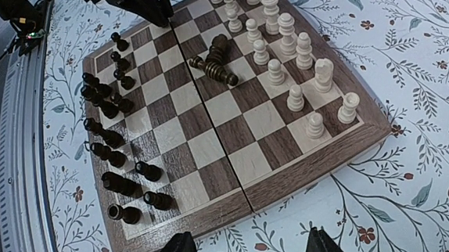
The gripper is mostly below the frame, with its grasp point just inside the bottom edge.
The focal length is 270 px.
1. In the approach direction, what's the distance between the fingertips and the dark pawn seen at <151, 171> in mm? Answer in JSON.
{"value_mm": 117}
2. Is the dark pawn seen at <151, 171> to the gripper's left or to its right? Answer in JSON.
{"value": "left"}
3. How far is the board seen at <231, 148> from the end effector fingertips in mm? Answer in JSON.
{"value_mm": 142}
